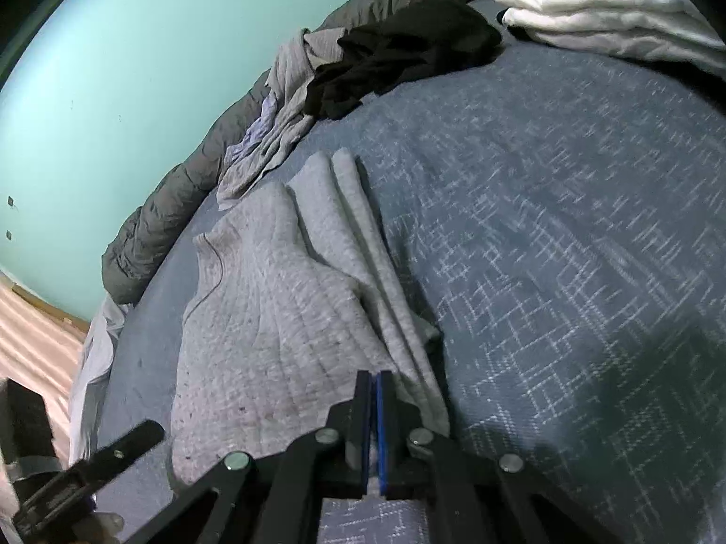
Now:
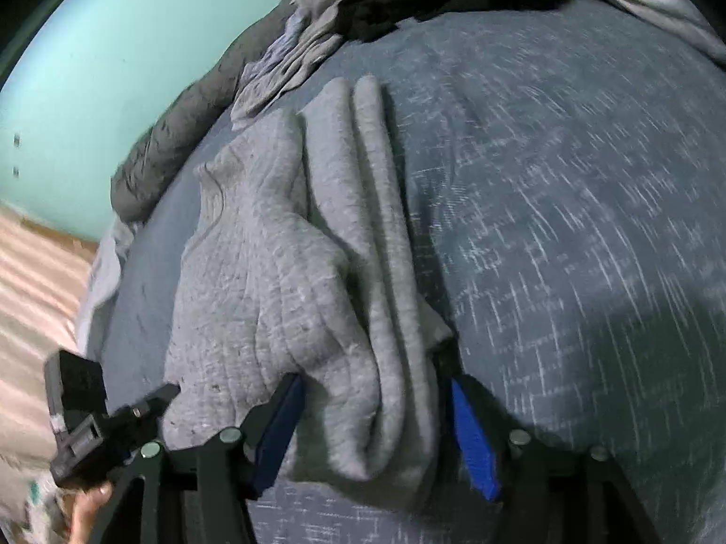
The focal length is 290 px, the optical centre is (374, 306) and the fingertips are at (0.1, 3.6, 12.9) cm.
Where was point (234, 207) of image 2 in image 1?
[235, 270]
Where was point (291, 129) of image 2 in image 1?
[284, 197]
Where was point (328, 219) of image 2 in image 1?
[331, 262]
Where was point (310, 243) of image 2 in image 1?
[327, 276]
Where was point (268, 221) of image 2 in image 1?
[286, 265]
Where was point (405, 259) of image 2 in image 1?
[394, 282]
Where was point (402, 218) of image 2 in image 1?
[386, 255]
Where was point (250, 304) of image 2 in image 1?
[267, 337]
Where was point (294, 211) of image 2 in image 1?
[307, 256]
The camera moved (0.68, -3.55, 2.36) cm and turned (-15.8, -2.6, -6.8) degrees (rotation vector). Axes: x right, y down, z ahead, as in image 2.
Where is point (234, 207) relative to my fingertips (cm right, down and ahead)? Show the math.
In image 1: (235, 270)
Lens distortion: too large to triangulate
Estimated depth ≈ 23.9 cm
Right of the camera ≈ -13.2 cm
Down from the camera ≈ -9.4 cm
From the fingertips = (right, down, depth) − fingertips = (-13.2, -9.4, 23.9) − (0.1, 3.6, 12.9) = (-13.3, -13.0, 11.0) cm
Is that point where the fingertips would close? no
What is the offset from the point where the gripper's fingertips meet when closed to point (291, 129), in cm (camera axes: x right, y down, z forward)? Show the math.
In image 1: (284, 197)
Lens distortion: too large to triangulate
Estimated depth ≈ 19.5 cm
Right of the camera ≈ -6.7 cm
Down from the camera ≈ -14.3 cm
From the fingertips = (right, down, depth) − fingertips = (-6.7, -14.3, 19.5) − (0.1, 3.6, 12.9) = (-6.8, -17.9, 6.6) cm
Is that point where the fingertips would close? no
